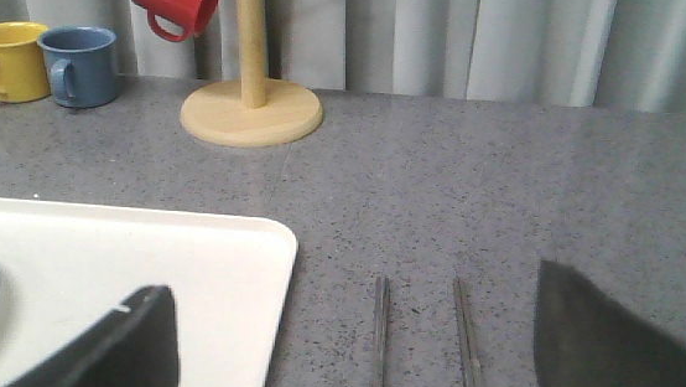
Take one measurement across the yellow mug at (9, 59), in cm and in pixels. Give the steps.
True size ≈ 9.1 cm
Edges: (7, 22), (12, 101)
Size in pixels = sqrt((12 - 7)^2 + (101 - 22)^2) = 79 px
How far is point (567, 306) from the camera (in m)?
0.101
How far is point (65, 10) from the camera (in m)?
0.715
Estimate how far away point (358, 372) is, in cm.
36.6
